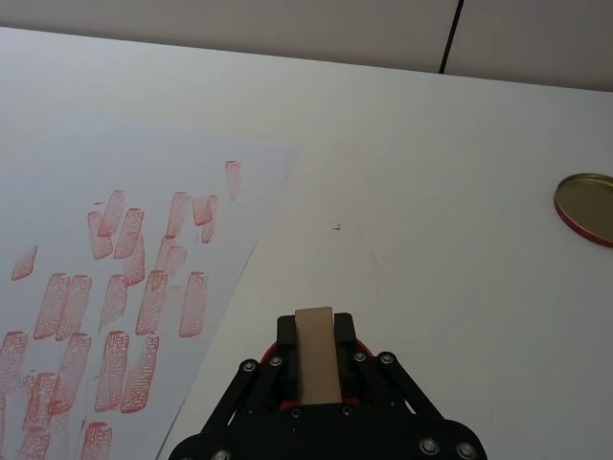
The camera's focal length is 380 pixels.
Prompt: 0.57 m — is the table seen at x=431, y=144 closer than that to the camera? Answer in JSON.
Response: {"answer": true}

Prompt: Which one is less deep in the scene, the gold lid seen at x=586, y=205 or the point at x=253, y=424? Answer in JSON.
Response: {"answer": "point at x=253, y=424"}

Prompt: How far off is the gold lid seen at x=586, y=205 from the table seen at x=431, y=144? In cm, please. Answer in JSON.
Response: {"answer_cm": 11.4}

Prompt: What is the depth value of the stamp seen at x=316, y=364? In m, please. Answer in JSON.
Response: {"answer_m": 0.150}

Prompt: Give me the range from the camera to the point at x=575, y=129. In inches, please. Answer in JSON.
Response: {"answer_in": 11.9}

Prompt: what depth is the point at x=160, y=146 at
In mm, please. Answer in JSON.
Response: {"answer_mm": 305}

